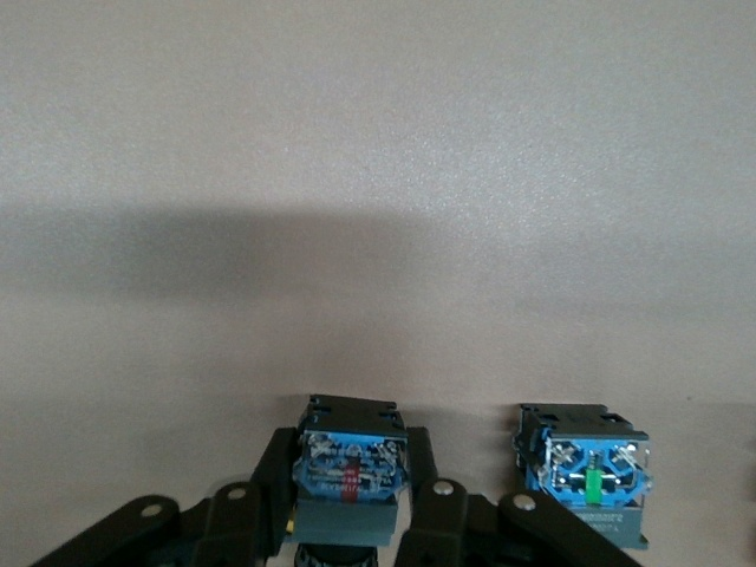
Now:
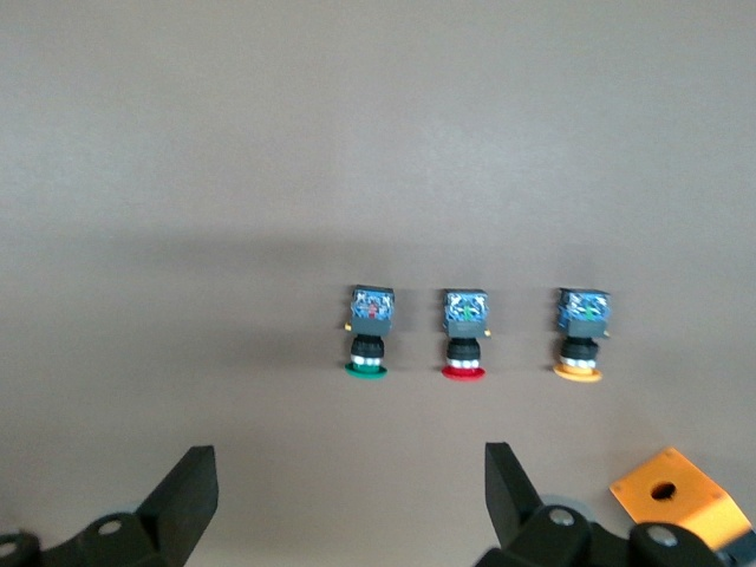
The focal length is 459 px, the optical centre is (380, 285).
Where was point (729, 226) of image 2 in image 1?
out of view
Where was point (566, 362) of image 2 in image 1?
out of view
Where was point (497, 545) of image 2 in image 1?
on the gripper
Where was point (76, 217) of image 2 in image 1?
out of view
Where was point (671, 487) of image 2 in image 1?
out of view
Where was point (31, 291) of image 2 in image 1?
out of view
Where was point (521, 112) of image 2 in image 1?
out of view
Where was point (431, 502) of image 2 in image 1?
out of view
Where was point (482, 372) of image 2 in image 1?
out of view
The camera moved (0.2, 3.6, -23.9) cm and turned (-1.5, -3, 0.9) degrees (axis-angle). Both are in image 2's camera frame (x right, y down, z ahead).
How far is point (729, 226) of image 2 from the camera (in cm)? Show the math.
In image 1: out of view, so can't triangulate
Estimated depth ≈ 38.8 cm
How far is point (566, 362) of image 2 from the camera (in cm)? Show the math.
In image 1: out of view, so can't triangulate
Estimated depth ≈ 39.3 cm
